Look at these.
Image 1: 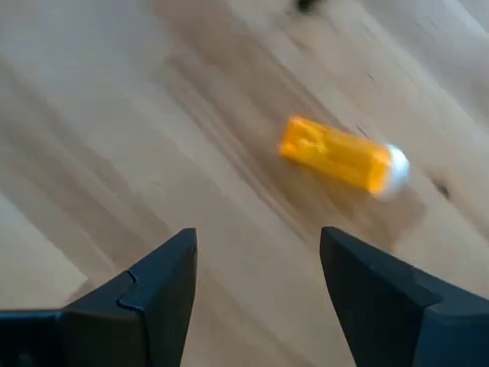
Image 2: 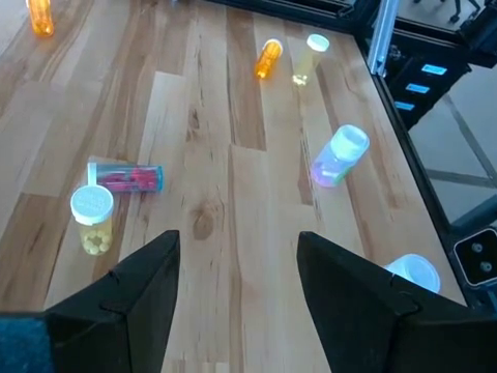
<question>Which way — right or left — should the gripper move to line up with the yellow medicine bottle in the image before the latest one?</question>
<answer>Right.</answer>
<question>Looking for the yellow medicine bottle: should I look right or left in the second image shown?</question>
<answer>Left.</answer>
